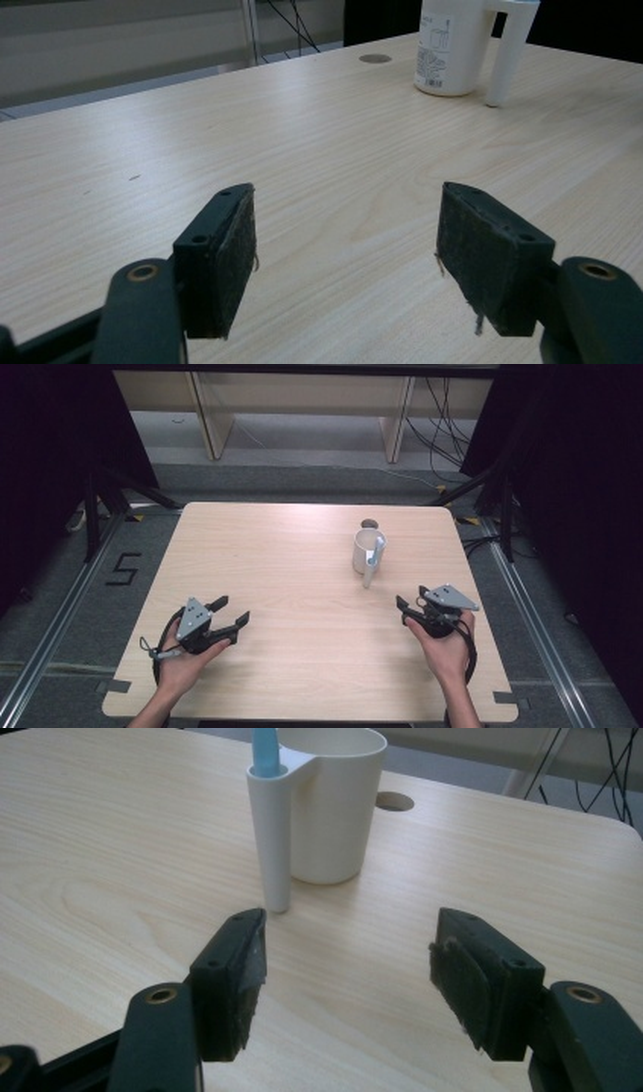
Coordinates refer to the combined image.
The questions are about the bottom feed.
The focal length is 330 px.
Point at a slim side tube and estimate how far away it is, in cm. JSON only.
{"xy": [272, 842], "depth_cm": 18.3}
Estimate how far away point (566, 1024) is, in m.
0.059
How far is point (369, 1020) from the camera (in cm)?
17.6
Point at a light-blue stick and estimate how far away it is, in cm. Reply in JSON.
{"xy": [266, 751], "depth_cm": 15.3}
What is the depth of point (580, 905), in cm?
25.1
